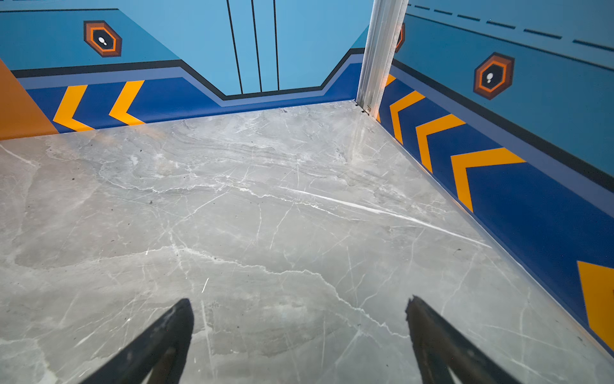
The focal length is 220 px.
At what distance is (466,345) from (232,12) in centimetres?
43.3

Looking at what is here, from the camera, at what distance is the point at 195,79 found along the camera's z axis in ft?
1.254

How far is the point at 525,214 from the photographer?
242mm

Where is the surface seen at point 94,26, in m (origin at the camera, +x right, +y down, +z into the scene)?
(-0.293, -0.211, 0.305)

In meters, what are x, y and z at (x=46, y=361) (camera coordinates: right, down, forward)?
(-0.175, 0.114, 0.148)

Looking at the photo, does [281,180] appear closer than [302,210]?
No

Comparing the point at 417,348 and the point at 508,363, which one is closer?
the point at 417,348

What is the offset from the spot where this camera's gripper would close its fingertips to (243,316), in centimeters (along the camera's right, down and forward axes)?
(-4.4, 4.6, 7.5)

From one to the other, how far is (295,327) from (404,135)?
0.370 m

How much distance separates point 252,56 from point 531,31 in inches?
14.35

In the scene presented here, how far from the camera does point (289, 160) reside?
304mm

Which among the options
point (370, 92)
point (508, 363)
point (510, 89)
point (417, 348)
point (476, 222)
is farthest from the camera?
point (370, 92)

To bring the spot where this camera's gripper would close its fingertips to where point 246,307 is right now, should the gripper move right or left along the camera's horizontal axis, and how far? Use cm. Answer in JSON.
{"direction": "left", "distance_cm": 4.3}

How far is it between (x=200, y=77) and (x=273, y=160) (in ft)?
0.710

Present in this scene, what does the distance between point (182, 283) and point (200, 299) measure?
23 mm

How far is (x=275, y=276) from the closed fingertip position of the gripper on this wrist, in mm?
102

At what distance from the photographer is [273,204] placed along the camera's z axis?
24.8 centimetres

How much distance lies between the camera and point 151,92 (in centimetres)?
37.6

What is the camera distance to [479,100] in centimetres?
27.0

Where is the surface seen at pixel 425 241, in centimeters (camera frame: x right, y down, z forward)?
(12.7, 5.3, 21.8)

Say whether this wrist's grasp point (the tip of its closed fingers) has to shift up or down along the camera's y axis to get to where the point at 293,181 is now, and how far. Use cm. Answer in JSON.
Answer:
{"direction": "up", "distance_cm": 5.5}

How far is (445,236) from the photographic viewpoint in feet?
0.726

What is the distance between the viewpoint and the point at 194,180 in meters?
0.272

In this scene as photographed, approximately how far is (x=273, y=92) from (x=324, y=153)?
0.196 meters

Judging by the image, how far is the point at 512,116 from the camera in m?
0.239

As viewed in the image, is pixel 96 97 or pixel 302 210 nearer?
pixel 302 210

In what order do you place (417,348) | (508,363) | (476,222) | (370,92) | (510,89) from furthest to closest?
(370,92) > (476,222) > (510,89) > (508,363) > (417,348)
